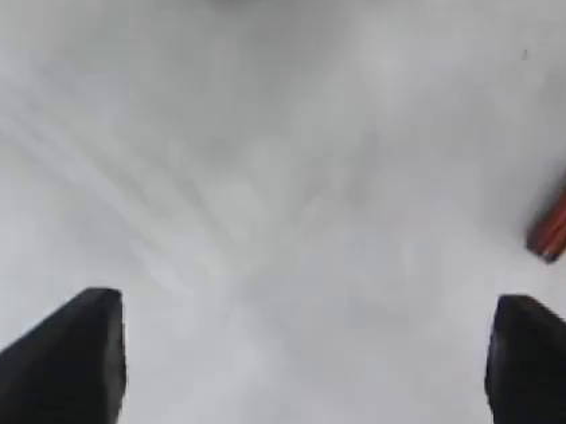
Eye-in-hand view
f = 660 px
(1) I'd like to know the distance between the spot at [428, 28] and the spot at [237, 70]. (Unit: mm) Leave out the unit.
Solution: 48
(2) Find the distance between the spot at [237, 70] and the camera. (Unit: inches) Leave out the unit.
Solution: 6.4
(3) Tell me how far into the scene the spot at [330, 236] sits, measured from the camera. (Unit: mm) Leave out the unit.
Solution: 176
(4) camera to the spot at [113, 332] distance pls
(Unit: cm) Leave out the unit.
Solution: 11.3
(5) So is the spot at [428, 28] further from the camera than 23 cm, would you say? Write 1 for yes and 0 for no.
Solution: 0
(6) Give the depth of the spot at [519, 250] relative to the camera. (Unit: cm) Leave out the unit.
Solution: 17.9
